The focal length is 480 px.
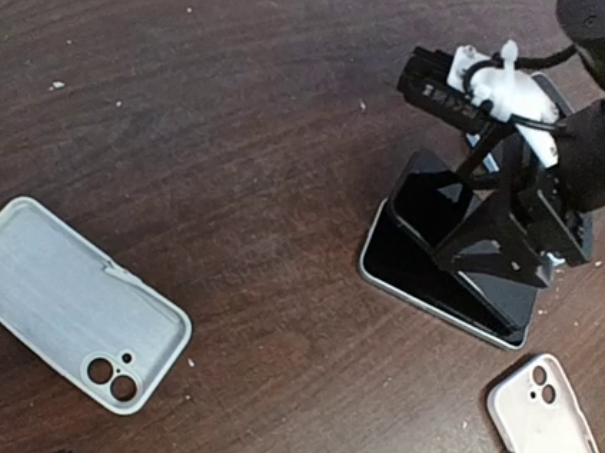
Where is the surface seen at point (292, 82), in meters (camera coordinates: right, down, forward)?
(-0.008, -0.121, 0.392)

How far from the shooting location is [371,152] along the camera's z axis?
38.3 centimetres

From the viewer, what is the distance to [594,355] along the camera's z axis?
1.198ft

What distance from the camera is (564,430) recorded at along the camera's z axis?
1.071 feet

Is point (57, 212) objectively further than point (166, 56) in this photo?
No

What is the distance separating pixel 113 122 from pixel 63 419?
0.695 ft

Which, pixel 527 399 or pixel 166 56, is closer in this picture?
pixel 527 399

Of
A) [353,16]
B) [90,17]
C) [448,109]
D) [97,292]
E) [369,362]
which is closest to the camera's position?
[448,109]

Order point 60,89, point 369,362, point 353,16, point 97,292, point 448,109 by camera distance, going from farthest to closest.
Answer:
point 353,16
point 60,89
point 369,362
point 97,292
point 448,109

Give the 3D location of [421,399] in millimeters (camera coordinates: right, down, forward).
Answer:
(82, 118, 310)

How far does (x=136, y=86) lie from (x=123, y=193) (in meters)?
0.10

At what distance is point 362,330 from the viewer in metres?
0.32

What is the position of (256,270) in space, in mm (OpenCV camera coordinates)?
(-30, 29, 318)

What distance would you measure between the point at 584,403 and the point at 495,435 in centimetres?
10.2

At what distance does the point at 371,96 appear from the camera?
408 millimetres

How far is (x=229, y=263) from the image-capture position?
1.032 feet

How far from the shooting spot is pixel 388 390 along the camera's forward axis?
30.7 cm

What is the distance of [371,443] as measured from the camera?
289 mm

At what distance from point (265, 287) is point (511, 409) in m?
0.21

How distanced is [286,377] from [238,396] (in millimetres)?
33

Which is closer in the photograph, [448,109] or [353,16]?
[448,109]

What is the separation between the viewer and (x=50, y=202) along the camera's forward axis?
0.975 ft

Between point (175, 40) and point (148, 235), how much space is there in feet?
0.59
